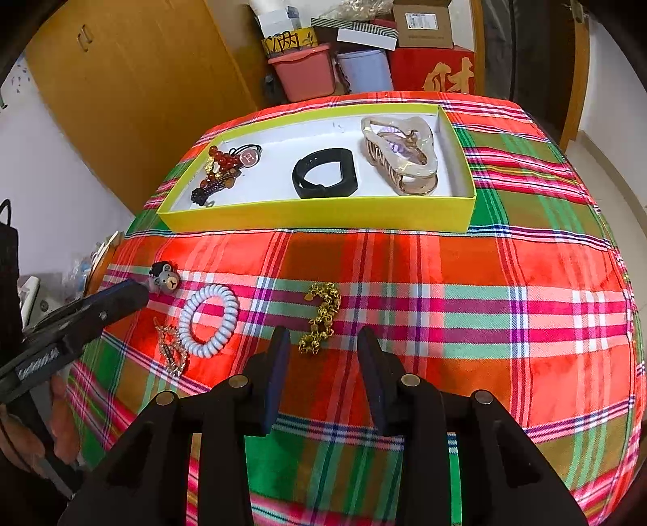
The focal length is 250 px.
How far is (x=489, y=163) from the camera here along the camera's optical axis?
0.590 ft

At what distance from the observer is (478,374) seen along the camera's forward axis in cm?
10.5

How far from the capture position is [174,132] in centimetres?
62.4

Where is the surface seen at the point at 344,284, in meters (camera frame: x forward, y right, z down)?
(0.155, 0.014, 0.008)

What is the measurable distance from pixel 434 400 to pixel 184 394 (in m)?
0.16

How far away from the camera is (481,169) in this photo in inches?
7.04

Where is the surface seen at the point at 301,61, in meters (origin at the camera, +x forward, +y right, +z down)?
(0.626, -0.068, -0.723)

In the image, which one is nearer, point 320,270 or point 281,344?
point 281,344

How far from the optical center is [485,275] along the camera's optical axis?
0.431 ft

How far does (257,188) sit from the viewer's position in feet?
0.76

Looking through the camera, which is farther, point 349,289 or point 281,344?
point 349,289

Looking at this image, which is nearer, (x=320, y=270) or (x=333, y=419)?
(x=333, y=419)

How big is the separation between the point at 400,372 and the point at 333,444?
0.06 meters

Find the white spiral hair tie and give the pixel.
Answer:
(209,321)

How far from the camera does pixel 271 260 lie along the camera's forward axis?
0.588 ft

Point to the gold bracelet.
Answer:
(322, 318)

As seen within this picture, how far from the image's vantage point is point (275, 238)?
189 mm

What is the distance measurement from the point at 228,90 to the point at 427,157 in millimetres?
672

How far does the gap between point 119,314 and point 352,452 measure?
16.3 centimetres
